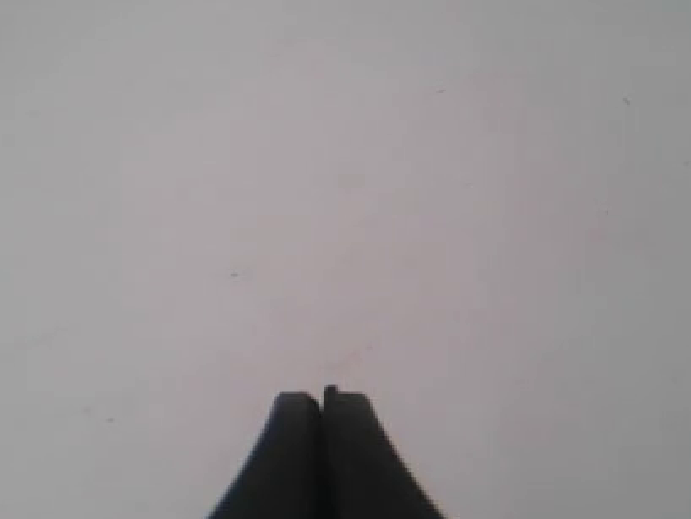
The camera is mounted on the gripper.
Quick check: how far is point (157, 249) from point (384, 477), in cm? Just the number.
29.8

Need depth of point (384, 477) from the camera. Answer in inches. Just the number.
3.6

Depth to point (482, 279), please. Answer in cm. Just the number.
35.0

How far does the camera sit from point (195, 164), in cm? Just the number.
42.2

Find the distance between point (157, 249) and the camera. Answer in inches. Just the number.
14.8

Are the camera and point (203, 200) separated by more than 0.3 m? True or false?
true

